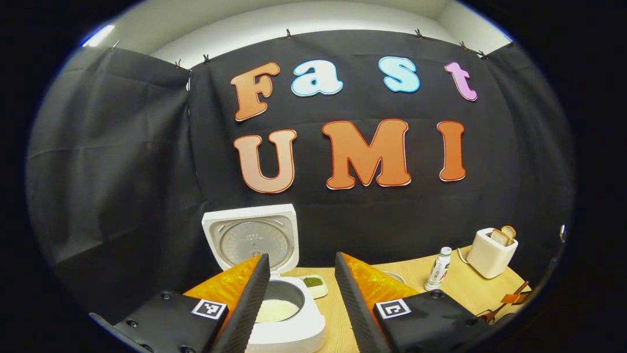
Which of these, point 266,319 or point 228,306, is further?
point 266,319

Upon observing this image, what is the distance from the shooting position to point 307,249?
806 mm

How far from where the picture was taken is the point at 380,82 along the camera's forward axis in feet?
2.12

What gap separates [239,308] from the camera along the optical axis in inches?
2.52

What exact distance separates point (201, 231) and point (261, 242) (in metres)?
0.62

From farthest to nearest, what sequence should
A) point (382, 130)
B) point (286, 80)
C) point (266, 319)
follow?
point (286, 80) → point (382, 130) → point (266, 319)

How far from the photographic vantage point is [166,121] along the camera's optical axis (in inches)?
26.59

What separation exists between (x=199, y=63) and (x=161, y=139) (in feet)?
2.12

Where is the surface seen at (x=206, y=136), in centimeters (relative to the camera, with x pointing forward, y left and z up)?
(86.1, 57.5, 25.2)

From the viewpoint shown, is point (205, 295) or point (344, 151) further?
point (344, 151)

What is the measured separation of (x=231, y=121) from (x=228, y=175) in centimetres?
32.4

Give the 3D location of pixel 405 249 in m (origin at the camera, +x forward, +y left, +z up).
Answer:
(0.679, -0.412, -0.355)

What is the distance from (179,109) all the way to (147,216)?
0.67 m

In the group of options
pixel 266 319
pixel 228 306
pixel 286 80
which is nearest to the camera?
pixel 228 306

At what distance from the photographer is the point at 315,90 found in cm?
72.0

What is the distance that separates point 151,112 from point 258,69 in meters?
0.60

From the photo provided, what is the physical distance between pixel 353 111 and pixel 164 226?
0.99 m

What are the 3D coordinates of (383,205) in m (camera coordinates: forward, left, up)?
(0.699, -0.283, -0.130)

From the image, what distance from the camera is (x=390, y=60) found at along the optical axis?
61.7 centimetres

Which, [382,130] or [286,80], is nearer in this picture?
[382,130]

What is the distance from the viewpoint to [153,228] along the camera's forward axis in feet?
1.73

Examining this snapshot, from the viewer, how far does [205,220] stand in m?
0.37

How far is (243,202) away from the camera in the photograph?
904 millimetres
